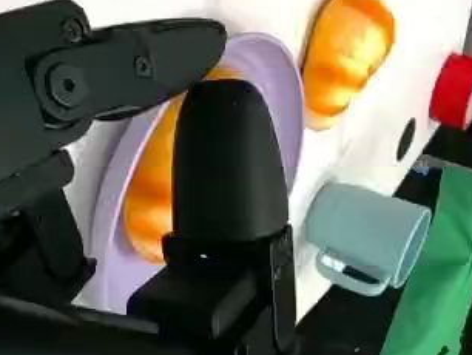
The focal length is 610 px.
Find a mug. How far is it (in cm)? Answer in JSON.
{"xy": [369, 233], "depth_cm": 52.4}
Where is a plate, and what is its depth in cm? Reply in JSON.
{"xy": [283, 77], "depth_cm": 37.2}
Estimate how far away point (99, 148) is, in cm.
28.0
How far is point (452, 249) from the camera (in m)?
1.050
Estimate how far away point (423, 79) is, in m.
0.719
